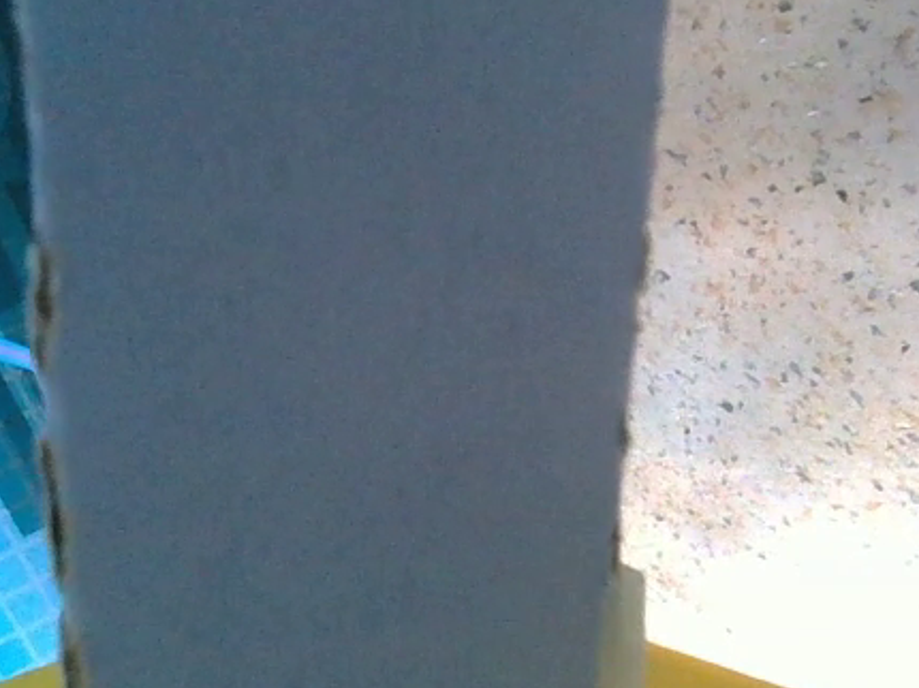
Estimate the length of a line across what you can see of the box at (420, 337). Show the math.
Physical size: about 3.3 cm
Endpoints: (37, 337), (633, 337)
Size in the image = 633 - 37 = 596 px
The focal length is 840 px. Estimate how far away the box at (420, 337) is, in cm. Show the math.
Distance = focal length * physical size / size in the image = 840 * 3.3 / 596 = 4.7 cm
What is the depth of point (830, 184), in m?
0.153
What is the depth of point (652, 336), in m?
0.228
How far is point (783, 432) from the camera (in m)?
0.196
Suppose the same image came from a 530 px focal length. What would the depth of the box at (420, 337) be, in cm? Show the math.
Distance = focal length * physical size / size in the image = 530 * 3.3 / 596 = 2.9 cm
